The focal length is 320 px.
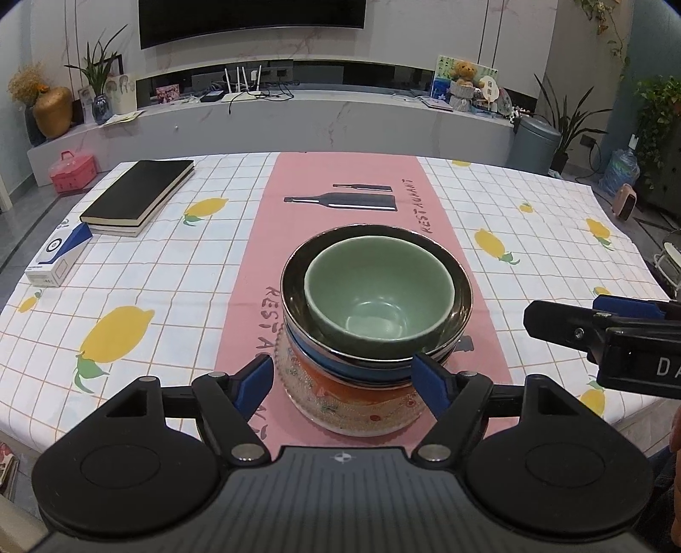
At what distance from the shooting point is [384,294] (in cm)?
23.8

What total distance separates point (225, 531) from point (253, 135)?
1692 millimetres

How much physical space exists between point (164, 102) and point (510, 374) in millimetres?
2056

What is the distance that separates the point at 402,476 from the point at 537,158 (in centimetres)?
179.5

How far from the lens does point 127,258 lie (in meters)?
0.37

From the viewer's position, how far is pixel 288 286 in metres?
0.20

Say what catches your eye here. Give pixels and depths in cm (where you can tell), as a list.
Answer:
- blue bowl [342, 369]: 17.9 cm
- black book [138, 196]: 44.3 cm
- metal bowl [462, 298]: 20.0 cm
- patterned glass plate [298, 391]
- lemon-print tablecloth [170, 272]: 35.9 cm
- green bowl [377, 294]: 23.8 cm

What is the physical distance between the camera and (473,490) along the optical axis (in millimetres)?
47

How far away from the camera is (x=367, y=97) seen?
145.3cm

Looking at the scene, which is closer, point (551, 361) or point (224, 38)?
point (551, 361)

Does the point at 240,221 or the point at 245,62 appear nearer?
the point at 240,221

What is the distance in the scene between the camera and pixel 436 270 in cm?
21.6

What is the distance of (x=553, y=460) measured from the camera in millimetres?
49

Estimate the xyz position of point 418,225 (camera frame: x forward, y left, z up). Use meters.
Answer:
(0.461, -0.114, 0.089)

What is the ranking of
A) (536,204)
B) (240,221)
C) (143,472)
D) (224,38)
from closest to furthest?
(143,472) → (240,221) → (536,204) → (224,38)

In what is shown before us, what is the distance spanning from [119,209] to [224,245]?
8.43 inches

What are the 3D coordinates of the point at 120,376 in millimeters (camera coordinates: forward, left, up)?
(256, 225, -93)

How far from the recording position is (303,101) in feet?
4.46
